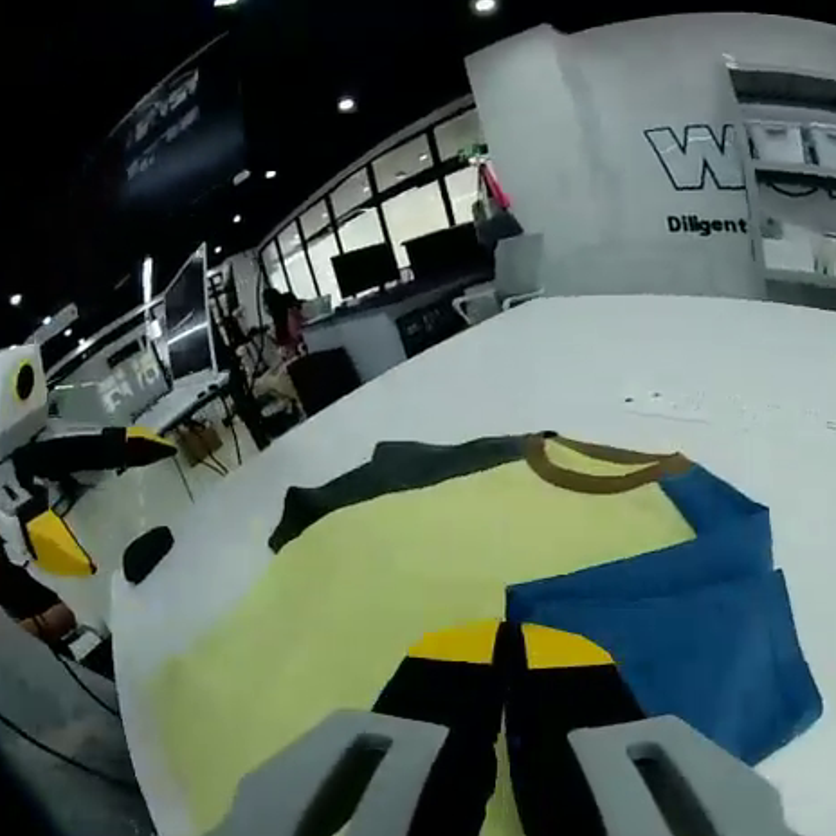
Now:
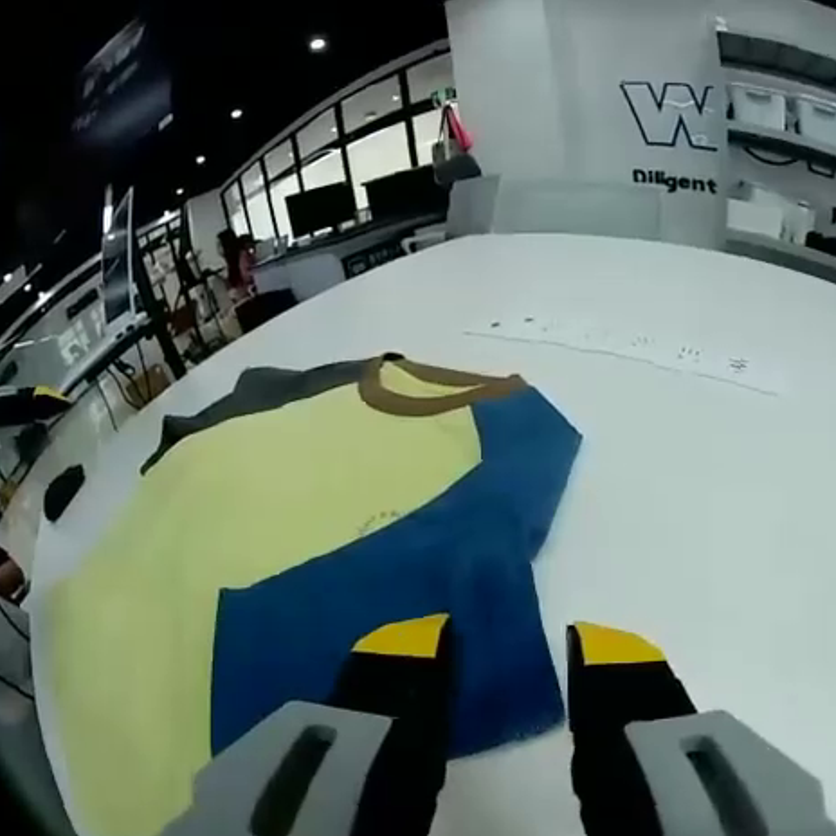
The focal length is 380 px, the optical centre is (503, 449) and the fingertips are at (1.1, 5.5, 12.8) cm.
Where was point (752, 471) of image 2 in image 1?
out of view
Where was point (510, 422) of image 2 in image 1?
[701, 498]
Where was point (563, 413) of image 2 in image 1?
[731, 487]
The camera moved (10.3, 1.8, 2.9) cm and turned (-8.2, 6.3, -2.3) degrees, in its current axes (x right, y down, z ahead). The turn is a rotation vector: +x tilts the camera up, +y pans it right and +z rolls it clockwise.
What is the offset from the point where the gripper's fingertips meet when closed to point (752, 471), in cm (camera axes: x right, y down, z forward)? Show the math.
Same point in image 1: out of view, so can't triangulate
Depth ≈ 18.2 cm
Right of the camera ≈ 14.1 cm
Down from the camera ≈ 1.2 cm
Offset = (right, down, depth) - fingertips = (14.1, 1.2, 18.2) - (1.1, 5.5, 12.8) = (13.0, -4.3, 5.4) cm
Would the fingertips close on that exact spot? no
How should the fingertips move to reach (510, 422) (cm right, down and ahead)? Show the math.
Same point in image 1: (701, 498)
Lens distortion: too large to triangulate
Depth ≈ 22.9 cm
Right of the camera = (x - centre x) * depth / focal length = (510 - 503) * 22.9 / 380 = 0.4 cm
Down from the camera = (y - centre y) * depth / focal length = (422 - 449) * 22.9 / 380 = -1.6 cm
Offset = (right, down, depth) - fingertips = (0.4, -1.6, 22.9) - (1.1, 5.5, 12.8) = (-0.7, -7.1, 10.1) cm
Would the fingertips close on that exact spot? no
